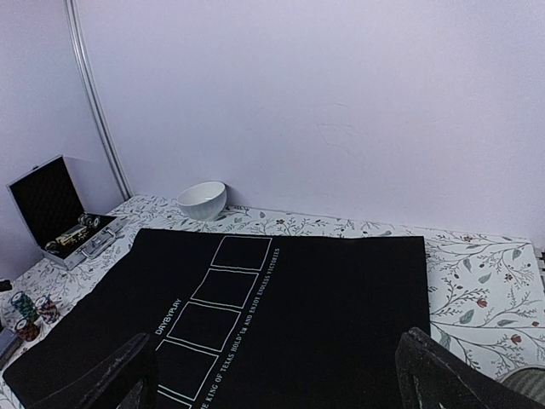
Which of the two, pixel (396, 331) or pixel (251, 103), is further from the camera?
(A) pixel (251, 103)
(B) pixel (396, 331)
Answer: A
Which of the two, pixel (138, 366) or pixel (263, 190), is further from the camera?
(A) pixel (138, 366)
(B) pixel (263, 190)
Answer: B
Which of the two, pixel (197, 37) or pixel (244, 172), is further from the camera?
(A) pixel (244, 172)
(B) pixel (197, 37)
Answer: A
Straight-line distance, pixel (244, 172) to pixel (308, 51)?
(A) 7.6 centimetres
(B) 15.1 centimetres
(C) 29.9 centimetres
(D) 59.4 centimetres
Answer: C
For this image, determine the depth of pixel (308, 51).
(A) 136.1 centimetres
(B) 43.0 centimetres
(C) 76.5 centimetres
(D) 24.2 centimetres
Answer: B
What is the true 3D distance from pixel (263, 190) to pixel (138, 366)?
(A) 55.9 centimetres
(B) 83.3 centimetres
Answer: A
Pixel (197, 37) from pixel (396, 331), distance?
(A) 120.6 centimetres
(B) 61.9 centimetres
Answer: B
